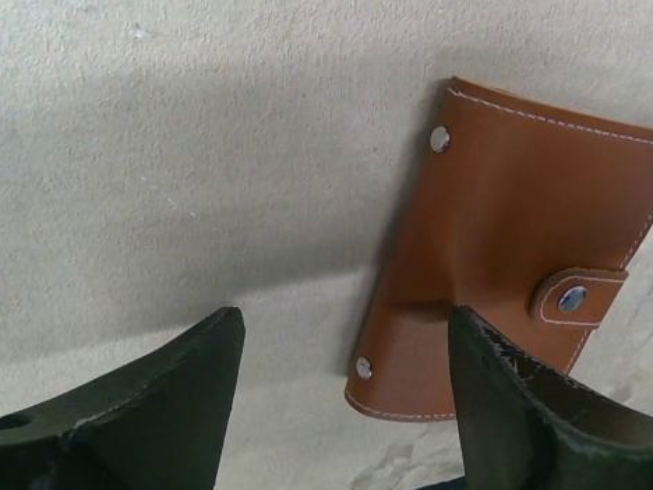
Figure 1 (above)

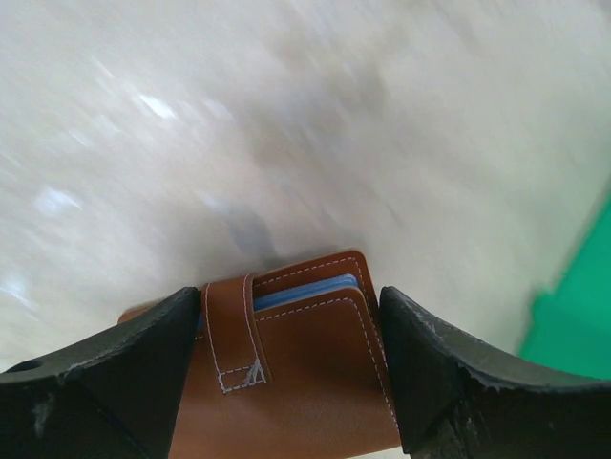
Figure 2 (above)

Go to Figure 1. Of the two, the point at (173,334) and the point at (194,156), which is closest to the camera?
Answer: That's the point at (194,156).
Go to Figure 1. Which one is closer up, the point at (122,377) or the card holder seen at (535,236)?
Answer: The point at (122,377), it seems.
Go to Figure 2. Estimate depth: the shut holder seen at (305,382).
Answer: The camera is 13.0 centimetres from the shut holder seen at (305,382).
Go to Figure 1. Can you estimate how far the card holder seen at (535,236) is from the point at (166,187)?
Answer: Roughly 9.8 centimetres.
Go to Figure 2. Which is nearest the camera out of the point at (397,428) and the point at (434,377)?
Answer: That's the point at (434,377).
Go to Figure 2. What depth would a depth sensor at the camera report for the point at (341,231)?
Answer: Around 15.4 centimetres.
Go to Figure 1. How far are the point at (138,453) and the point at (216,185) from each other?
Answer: Straight line: 7.2 centimetres.
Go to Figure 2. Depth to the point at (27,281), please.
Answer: It's 13.9 centimetres away.
